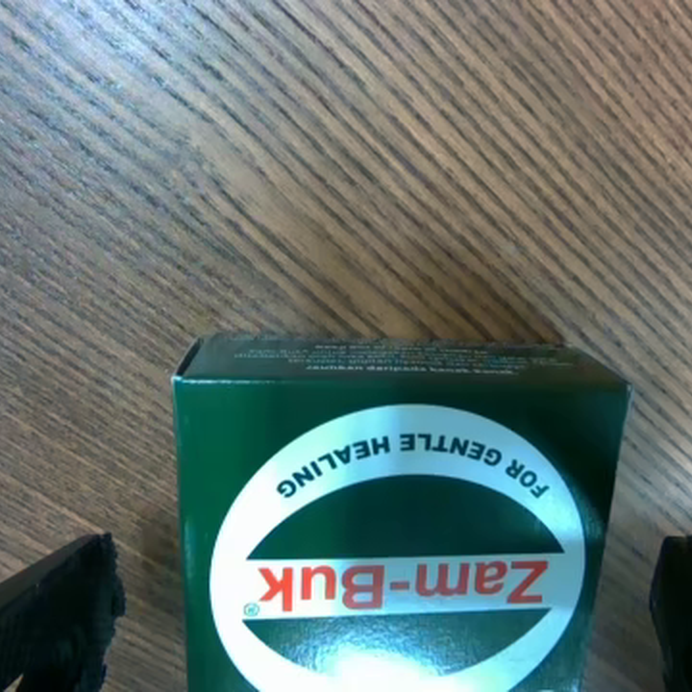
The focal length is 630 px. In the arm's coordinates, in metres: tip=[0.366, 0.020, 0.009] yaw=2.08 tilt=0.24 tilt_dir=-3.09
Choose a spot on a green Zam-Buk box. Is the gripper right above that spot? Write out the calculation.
Green Zam-Buk box: pixel (398, 462)
Going straight down, the gripper lands at: (385, 568)
Offset right in the image ≈ 0.001 m
Offset up in the image ≈ 0.019 m
Image right, in the arm's axes = (cos(yaw), sin(yaw)) = (cos(2.08), sin(2.08)) = (-0.487, 0.873)
Image up, in the arm's axes = (-sin(yaw), cos(yaw)) = (-0.873, -0.487)
Move = offset right * image right + offset up * image up = 0.001 * (-0.487, 0.873) + 0.019 * (-0.873, -0.487) = (-0.017, -0.008) m
New position = tip + move = (0.366, 0.020) + (-0.017, -0.008) = (0.349, 0.012) m
Distance to move = sqrt((-0.017)^2 + (-0.008)^2) = 0.019 m
Lined up (within 0.02 m)? 0.019 < 0.02, so yes
